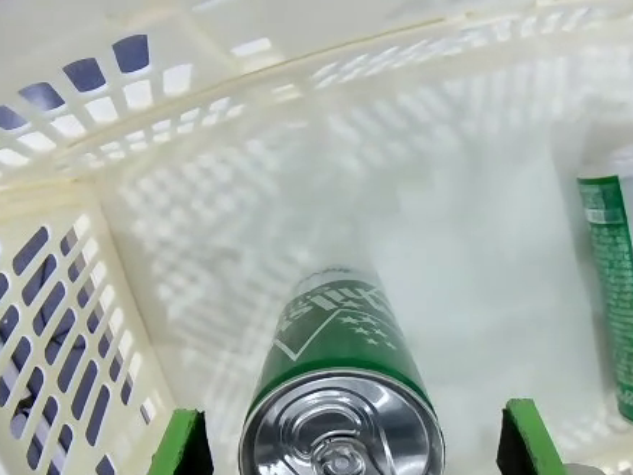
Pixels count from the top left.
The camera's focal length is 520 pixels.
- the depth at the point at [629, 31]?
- Approximately 221mm.
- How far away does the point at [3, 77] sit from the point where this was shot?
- Approximately 73mm.
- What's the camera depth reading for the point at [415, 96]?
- Approximately 233mm.
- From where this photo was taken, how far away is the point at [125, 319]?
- Approximately 239mm.
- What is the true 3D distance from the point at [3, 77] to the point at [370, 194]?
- Approximately 185mm.
